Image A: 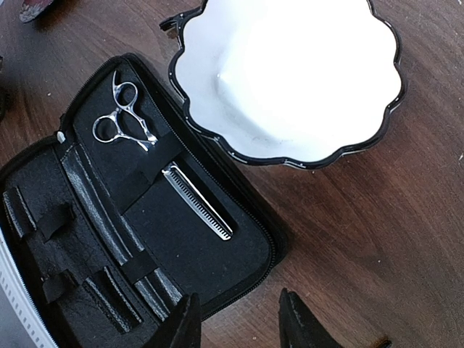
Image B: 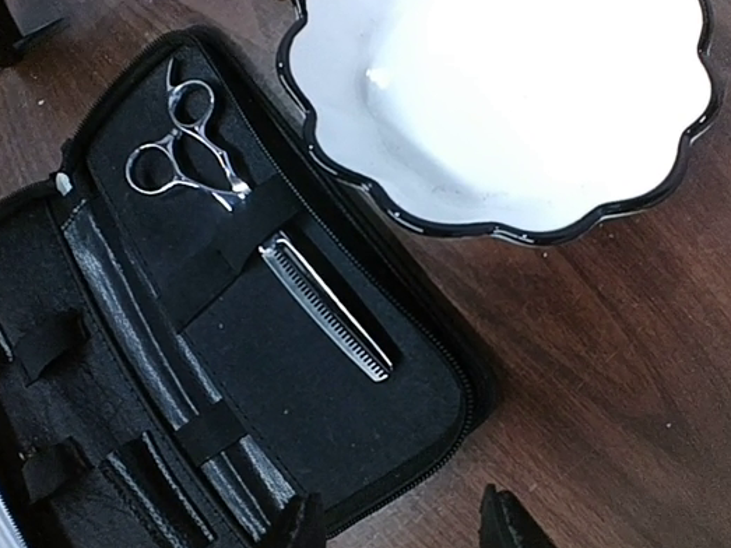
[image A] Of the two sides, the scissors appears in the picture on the left.
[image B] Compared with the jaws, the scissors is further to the left in the image.
